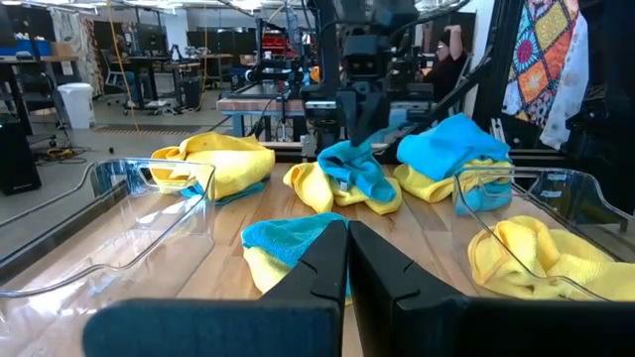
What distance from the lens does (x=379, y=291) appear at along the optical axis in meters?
0.068

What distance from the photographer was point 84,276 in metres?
0.365

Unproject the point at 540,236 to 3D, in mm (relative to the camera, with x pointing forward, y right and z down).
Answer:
(319, 220, 54)

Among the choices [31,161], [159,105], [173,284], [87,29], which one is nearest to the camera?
[173,284]

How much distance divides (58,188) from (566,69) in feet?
12.651

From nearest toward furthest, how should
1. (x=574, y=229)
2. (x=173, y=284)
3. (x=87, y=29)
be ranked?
1. (x=173, y=284)
2. (x=574, y=229)
3. (x=87, y=29)

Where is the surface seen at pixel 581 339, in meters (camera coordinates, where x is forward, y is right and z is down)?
(0.036, 0.030, 0.018)

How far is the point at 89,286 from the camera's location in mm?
351

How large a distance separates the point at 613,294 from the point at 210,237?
0.443 metres

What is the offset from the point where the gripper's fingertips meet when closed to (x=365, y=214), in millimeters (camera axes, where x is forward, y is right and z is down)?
(406, 63, 33)

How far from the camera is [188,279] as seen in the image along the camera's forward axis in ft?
1.200

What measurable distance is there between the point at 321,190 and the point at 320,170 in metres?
0.038

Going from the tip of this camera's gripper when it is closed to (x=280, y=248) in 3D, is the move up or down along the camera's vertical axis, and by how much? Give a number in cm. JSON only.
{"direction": "down", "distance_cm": 4.6}

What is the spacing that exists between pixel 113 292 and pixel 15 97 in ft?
14.134

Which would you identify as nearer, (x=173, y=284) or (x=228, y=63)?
(x=173, y=284)

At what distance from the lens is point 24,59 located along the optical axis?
124.71 inches

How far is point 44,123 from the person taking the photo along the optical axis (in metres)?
4.298

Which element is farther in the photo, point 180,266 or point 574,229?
point 574,229

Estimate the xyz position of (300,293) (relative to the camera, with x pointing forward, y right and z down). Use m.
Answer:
(0.060, -0.004, 0.021)

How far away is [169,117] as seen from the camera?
4564mm

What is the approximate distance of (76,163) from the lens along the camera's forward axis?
362.0cm

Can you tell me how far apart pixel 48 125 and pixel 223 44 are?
2.601 m

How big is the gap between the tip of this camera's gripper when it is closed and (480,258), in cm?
28.5

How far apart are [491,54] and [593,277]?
2.282 feet

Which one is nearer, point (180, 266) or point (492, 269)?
point (492, 269)

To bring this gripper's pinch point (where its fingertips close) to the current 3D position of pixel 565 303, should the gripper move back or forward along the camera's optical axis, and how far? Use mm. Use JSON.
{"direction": "back", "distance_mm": 73}

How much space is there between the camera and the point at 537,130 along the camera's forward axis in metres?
0.836
